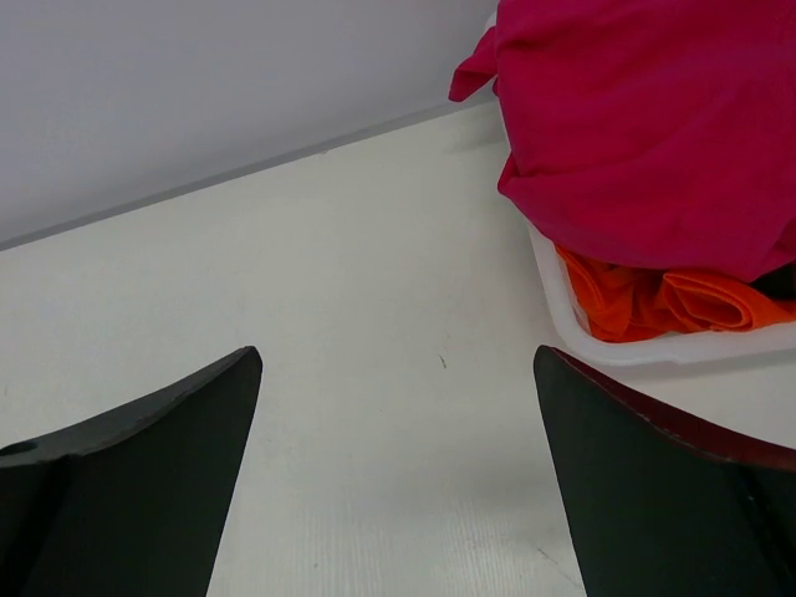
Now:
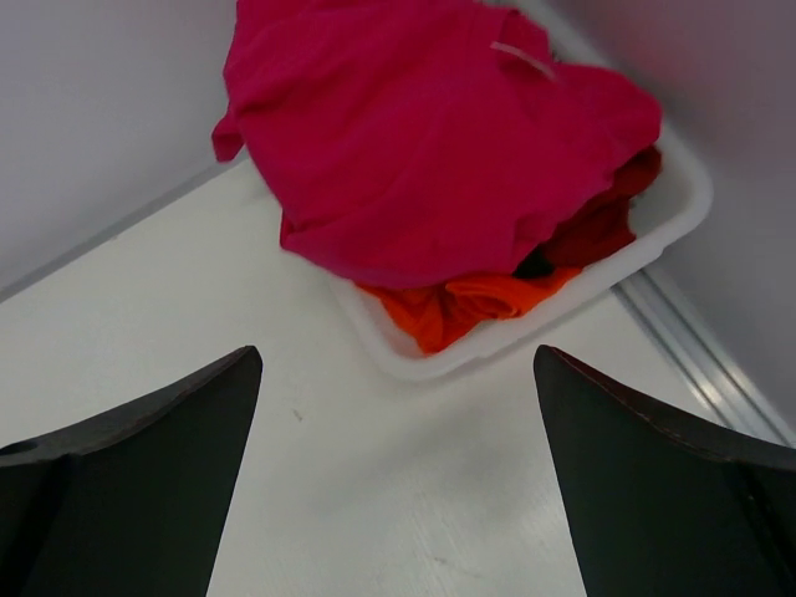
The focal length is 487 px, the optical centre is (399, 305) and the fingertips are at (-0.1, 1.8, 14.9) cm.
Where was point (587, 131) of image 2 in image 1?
out of view
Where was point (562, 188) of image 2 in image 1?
out of view
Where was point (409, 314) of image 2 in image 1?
[602, 296]
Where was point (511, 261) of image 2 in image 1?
[757, 269]
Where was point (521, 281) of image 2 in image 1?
[760, 294]
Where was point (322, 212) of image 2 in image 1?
[557, 162]
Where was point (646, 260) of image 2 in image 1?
out of view
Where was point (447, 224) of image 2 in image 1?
[697, 207]
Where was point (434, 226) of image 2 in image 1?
[681, 206]
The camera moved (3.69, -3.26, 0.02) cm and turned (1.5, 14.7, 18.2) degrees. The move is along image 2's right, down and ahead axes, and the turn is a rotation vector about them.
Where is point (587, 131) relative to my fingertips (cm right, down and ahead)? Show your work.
In image 1: out of view, so can't triangulate
Depth ≈ 28.2 cm
Right of the camera ≈ 11.0 cm
Down from the camera ≈ -10.2 cm
From the fingertips = (right, down, depth) − fingertips = (11.0, -10.2, 28.2) − (-0.1, 1.8, 14.9) = (11.1, -12.0, 13.3) cm
Between the fingers? no
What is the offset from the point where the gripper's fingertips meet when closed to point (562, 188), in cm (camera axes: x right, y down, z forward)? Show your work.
In image 1: out of view, so can't triangulate
Depth ≈ 27.0 cm
Right of the camera = (x − centre x) × depth ÷ focal length = (562 − 399) × 27.0 ÷ 487 = 9.0 cm
Down from the camera = (y − centre y) × depth ÷ focal length = (188 − 305) × 27.0 ÷ 487 = -6.5 cm
From the fingertips = (right, down, depth) − fingertips = (9.0, -6.5, 27.0) − (-0.1, 1.8, 14.9) = (9.1, -8.3, 12.1) cm
Between the fingers? no
